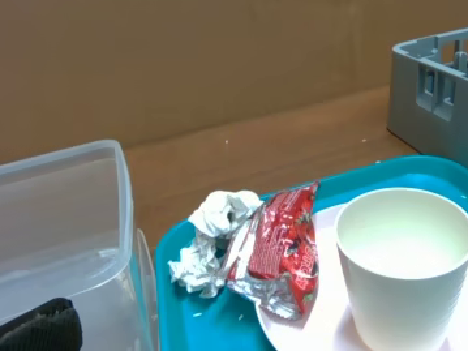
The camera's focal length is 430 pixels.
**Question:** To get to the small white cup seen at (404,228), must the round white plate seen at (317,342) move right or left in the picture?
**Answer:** right

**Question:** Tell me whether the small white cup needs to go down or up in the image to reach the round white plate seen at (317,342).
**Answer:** down

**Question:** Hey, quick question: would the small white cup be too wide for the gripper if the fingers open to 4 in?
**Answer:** no

